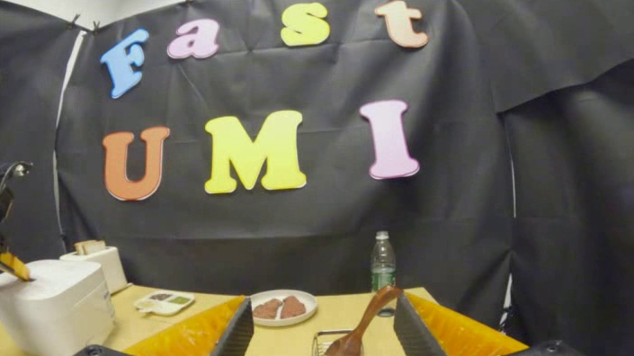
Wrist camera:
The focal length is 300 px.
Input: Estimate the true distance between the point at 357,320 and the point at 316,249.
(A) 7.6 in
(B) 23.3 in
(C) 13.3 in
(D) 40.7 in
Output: C
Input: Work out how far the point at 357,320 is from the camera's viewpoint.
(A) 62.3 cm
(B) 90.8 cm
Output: A
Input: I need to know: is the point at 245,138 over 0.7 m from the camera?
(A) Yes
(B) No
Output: A
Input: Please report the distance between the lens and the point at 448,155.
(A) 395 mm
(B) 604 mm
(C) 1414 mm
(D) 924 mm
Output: D
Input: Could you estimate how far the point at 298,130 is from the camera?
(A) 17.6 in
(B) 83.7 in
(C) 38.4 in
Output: C
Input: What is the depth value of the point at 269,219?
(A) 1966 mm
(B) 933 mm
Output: B
